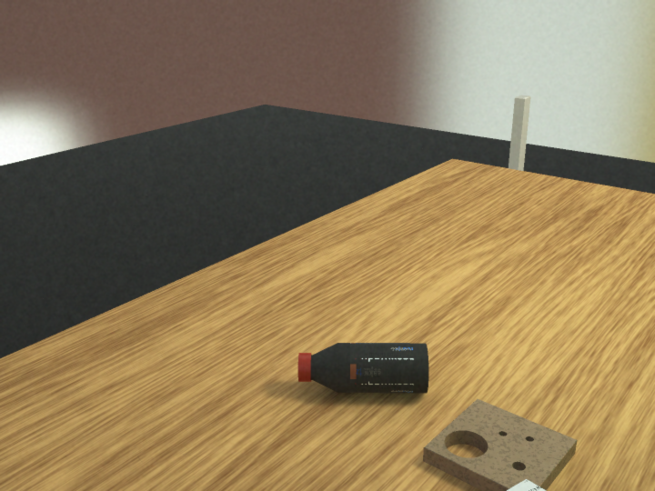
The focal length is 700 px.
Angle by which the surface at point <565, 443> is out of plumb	90 degrees
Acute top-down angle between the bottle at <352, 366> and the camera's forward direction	88 degrees
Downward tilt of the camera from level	22 degrees
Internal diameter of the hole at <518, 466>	0.012 meters
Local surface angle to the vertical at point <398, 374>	18 degrees
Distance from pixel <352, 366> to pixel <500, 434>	0.157 meters
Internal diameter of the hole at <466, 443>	0.039 meters
